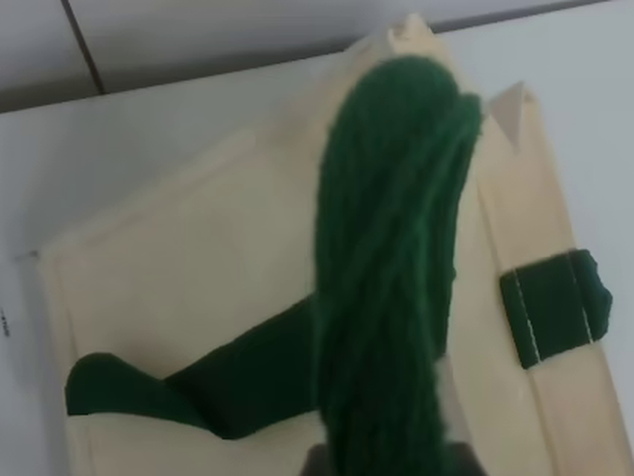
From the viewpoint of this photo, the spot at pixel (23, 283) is 43.9 cm away.
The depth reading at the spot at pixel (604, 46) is 45.5 cm.
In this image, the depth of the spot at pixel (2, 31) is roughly 43.8 cm.
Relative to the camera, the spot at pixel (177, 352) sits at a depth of 41.8 cm.
